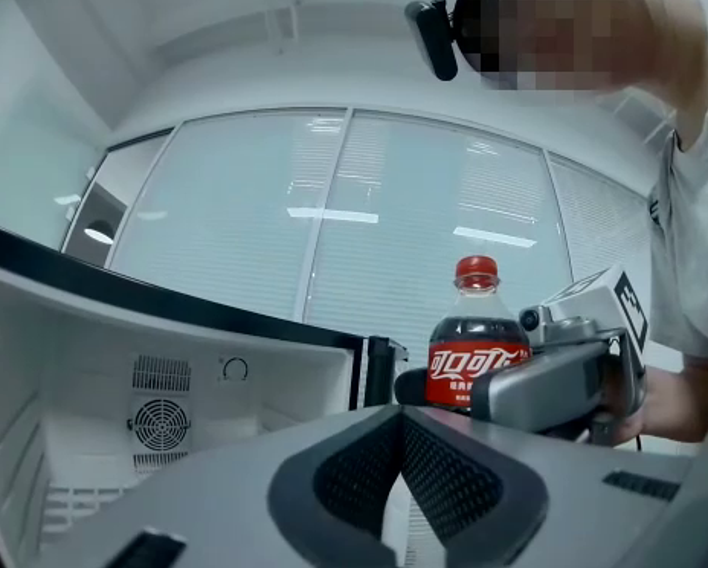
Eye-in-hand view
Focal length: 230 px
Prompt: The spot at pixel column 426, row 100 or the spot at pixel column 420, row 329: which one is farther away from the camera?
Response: spot at pixel column 426, row 100

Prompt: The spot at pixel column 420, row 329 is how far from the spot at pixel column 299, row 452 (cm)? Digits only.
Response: 69.8

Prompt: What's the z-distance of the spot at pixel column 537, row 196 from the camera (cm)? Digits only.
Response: 84.6

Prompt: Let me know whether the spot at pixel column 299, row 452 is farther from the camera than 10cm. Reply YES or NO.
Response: NO

